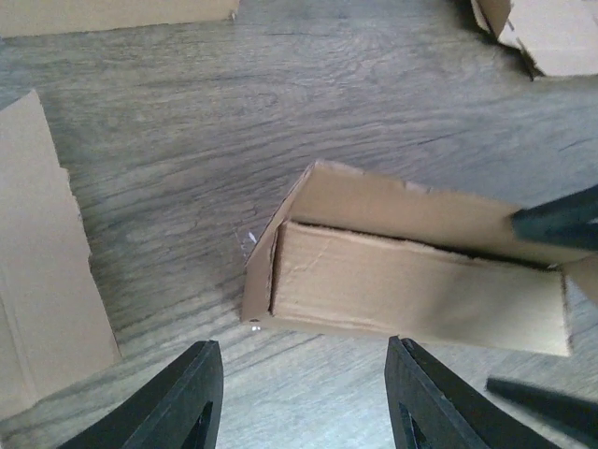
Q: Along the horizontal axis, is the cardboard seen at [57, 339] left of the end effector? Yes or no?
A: yes
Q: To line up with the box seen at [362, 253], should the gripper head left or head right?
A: right
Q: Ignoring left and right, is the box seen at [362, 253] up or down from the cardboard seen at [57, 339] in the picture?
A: up
